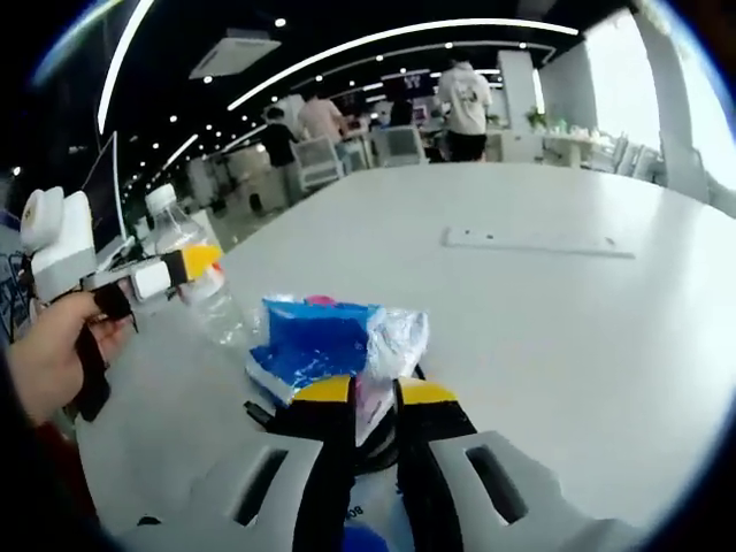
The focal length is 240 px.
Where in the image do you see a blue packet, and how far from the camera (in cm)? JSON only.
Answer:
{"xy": [328, 339], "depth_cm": 13.6}

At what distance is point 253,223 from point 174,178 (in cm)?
224.2

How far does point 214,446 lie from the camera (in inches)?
4.81

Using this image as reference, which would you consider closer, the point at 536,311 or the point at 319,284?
the point at 536,311

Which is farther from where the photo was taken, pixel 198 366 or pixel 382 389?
pixel 198 366

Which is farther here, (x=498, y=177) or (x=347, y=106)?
(x=347, y=106)

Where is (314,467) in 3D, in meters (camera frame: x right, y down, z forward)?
(-0.015, 0.050, 0.046)

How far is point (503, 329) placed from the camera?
6.86 inches

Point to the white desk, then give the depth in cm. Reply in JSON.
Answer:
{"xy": [552, 334], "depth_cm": 15.3}

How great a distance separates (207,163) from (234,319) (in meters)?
5.320

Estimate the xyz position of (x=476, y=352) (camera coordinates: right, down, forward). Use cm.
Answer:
(7.7, 6.1, 16.4)

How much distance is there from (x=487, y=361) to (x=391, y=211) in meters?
0.352

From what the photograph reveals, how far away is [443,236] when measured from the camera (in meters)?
0.325

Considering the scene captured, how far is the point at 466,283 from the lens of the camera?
23.3 centimetres

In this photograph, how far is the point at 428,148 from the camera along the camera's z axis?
2.032m

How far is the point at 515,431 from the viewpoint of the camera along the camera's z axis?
104 millimetres

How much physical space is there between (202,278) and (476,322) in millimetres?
248

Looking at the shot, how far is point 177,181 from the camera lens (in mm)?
3465

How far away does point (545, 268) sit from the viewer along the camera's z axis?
22.0 centimetres
